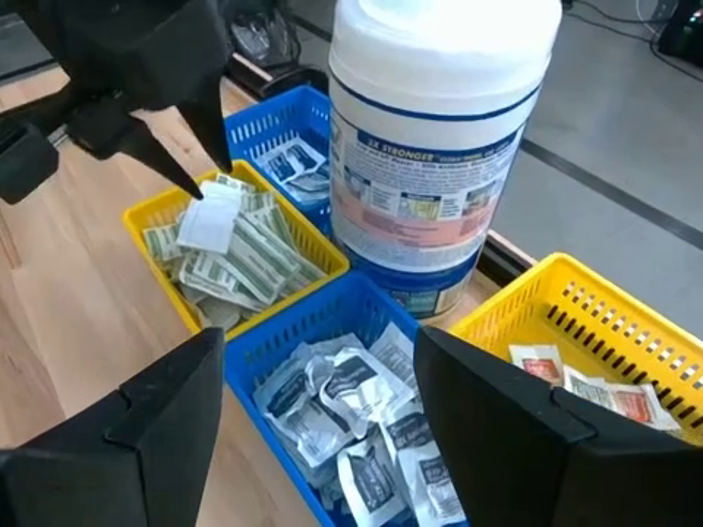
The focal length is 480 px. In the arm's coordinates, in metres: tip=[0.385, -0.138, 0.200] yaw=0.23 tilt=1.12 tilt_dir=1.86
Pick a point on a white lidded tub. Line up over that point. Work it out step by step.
White lidded tub: at (434, 132)
Going straight down, the gripper lands: below the picture
Error right in the picture: about 0.056 m
Error up in the picture: about 0.135 m
Picture right, in the arm's axes = (cos(yaw), sin(yaw)) = (cos(0.23), sin(0.23)) = (0.974, 0.228)
Picture up, in the arm's axes = (-sin(yaw), cos(yaw)) = (-0.228, 0.974)
Move = error right * picture right + error up * picture up = 0.056 * (0.974, 0.228) + 0.135 * (-0.228, 0.974) = (0.024, 0.144) m
Target = tip + move = (0.385, -0.138) + (0.024, 0.144) = (0.409, 0.006) m
Length of the move = sqrt(0.024^2 + 0.144^2) = 0.146 m
Already lined up (within 0.02 m)? 0.146 >= 0.02, so no
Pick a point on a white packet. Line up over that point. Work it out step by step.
White packet: at (208, 227)
Going straight down, the gripper lands: below the picture
Error right in the picture: about -0.079 m
Error up in the picture: about 0.189 m
Picture right, in the arm's axes = (cos(yaw), sin(yaw)) = (cos(0.23), sin(0.23)) = (0.974, 0.228)
Picture up, in the arm's axes = (-sin(yaw), cos(yaw)) = (-0.228, 0.974)
Move = error right * picture right + error up * picture up = -0.079 * (0.974, 0.228) + 0.189 * (-0.228, 0.974) = (-0.120, 0.166) m
Target = tip + move = (0.385, -0.138) + (-0.120, 0.166) = (0.265, 0.028) m
Length of the move = sqrt((-0.120)^2 + 0.166^2) = 0.205 m
Already lined up (within 0.02 m)? 0.205 >= 0.02, so no
